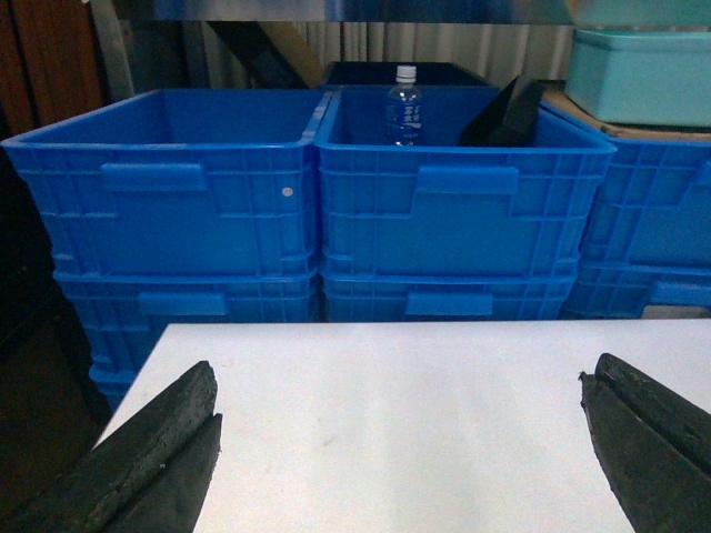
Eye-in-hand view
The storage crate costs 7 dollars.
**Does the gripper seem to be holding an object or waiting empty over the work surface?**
Waiting empty

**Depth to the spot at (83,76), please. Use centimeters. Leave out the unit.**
76.0

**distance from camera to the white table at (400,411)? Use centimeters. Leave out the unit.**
41.8

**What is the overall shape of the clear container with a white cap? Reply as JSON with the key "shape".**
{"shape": "cylindrical"}

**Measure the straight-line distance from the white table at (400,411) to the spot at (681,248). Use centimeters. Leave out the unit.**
41.2

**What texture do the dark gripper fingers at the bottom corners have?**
Fine ridges or lines

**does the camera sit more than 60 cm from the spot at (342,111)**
Yes

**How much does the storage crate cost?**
7 dollars

